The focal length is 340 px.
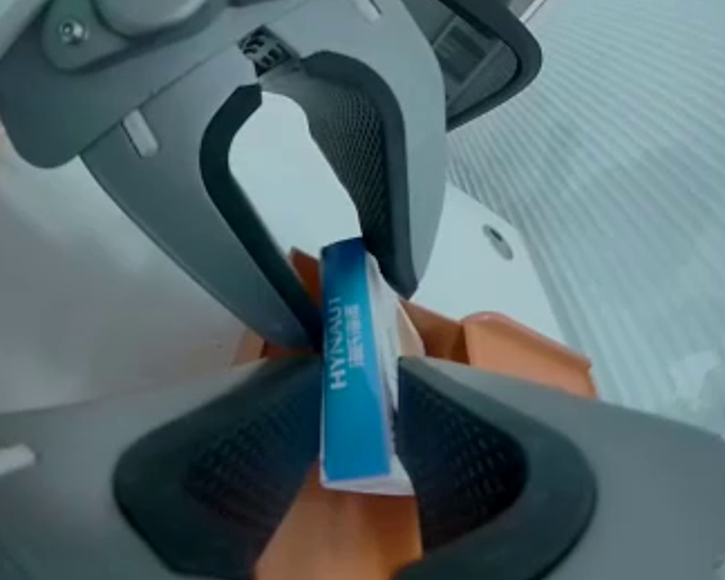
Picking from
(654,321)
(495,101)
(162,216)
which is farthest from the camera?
(495,101)

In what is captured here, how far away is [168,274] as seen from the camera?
0.180 meters

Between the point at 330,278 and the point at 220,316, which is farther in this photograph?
the point at 220,316

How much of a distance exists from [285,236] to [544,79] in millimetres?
788

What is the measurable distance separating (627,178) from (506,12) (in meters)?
0.334

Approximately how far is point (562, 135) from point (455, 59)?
0.307 metres

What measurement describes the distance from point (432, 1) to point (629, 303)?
51.5 centimetres

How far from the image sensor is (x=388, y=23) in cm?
8.2

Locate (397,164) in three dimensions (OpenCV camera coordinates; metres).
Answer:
(0.012, -0.041, 0.105)

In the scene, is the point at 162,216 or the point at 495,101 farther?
the point at 495,101

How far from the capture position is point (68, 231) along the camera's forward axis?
0.489 feet

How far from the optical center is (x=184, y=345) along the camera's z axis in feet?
0.560

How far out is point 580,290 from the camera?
1.606 ft

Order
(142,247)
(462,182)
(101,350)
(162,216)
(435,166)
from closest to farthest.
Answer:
(162,216) → (435,166) → (101,350) → (142,247) → (462,182)

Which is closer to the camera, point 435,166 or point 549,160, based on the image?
point 435,166

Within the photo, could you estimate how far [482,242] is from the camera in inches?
18.18

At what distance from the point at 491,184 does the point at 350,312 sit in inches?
28.83

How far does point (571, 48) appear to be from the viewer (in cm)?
59.4

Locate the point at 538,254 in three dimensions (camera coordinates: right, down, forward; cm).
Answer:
(31.7, -5.3, 57.4)

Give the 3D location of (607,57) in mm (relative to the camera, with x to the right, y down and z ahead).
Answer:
(531, -454, 506)

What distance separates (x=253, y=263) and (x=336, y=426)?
5.4cm

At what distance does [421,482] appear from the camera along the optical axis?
0.091 meters

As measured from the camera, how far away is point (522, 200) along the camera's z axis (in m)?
0.640
